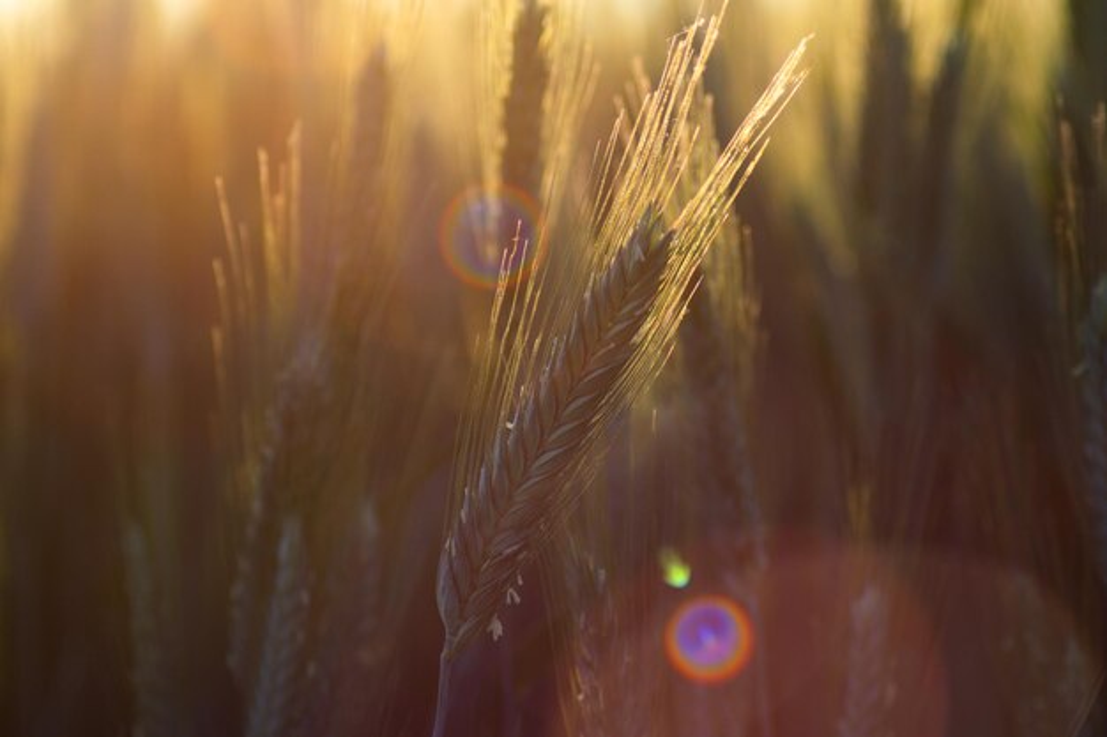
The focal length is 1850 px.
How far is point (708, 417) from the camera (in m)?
0.455
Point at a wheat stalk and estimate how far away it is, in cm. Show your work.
Position in the image: (589, 352)
Edge pixels: (435, 729), (717, 18)
Span in pixels = √((717 − 435)² + (729 − 18)²) = 765 px
Real span ≈ 14.6 cm
Depth = focal length × real span / span in pixels = 1850 × 14.6 / 765 = 35.3 cm
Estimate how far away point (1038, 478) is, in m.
0.518
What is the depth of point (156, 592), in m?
0.481
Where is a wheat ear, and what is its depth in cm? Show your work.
Position in the image: (545, 442)
Edge pixels: (446, 651), (655, 223)
Span in pixels = √((655 − 446)² + (651 − 223)²) = 476 px
Real span ≈ 9.0 cm
Depth = focal length × real span / span in pixels = 1850 × 9.0 / 476 = 35.0 cm
